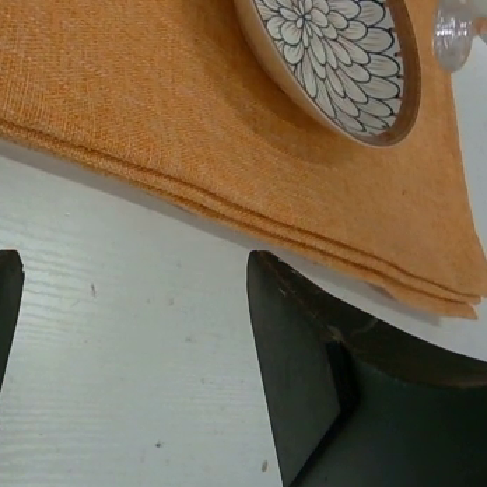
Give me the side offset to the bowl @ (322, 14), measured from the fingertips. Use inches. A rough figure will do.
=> 5 in right
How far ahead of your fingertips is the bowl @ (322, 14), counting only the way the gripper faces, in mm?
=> 271 mm
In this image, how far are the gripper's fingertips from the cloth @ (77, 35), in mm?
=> 132 mm
